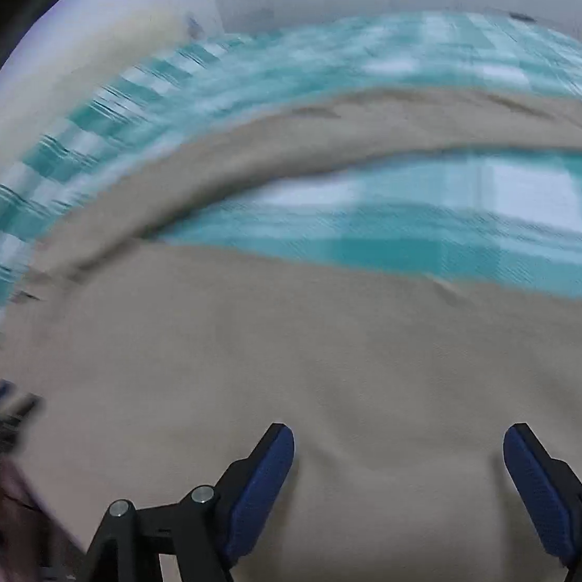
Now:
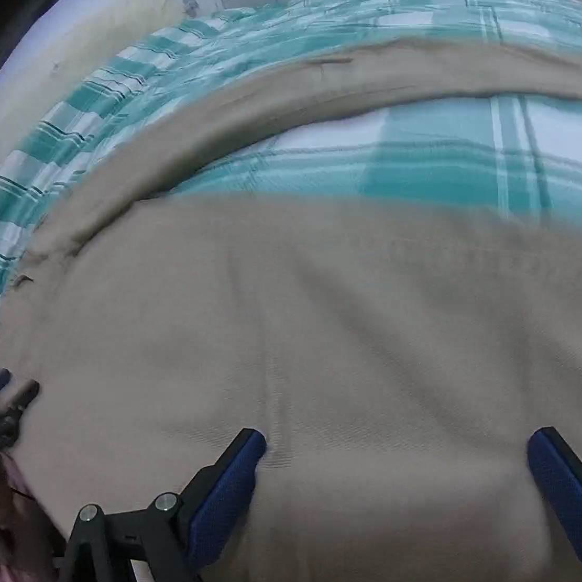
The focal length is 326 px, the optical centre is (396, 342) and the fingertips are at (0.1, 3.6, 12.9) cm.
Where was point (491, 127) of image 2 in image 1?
[458, 186]
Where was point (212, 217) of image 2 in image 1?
[204, 266]
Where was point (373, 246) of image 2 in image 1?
[346, 304]
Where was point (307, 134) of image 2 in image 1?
[290, 189]
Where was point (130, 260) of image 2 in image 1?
[134, 295]
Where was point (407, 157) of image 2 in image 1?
[379, 222]
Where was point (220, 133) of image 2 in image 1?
[214, 179]
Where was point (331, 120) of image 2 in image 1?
[313, 174]
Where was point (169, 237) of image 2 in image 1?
[170, 279]
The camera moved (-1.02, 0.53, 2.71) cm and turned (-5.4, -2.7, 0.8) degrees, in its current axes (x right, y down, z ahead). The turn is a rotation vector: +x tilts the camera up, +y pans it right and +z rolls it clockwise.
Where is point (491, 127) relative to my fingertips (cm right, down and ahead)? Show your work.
In image 1: (458, 186)
Lens distortion: too large to triangulate
Estimated depth ≈ 15.9 cm
Right of the camera ≈ 5.7 cm
Down from the camera ≈ -13.0 cm
Offset = (right, down, depth) − fingertips = (5.7, -13.0, 15.9) − (0.1, 3.6, 12.9) = (5.6, -16.6, 3.0) cm
Would closing now pinch that exact spot? no
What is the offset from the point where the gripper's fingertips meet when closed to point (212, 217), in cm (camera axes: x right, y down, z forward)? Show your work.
In image 1: (204, 266)
Lens distortion: too large to triangulate
Estimated depth ≈ 14.7 cm
Right of the camera ≈ -10.0 cm
Down from the camera ≈ -6.8 cm
Offset = (right, down, depth) − fingertips = (-10.0, -6.8, 14.7) − (0.1, 3.6, 12.9) = (-10.1, -10.4, 1.8) cm
Would closing now pinch that exact spot? no
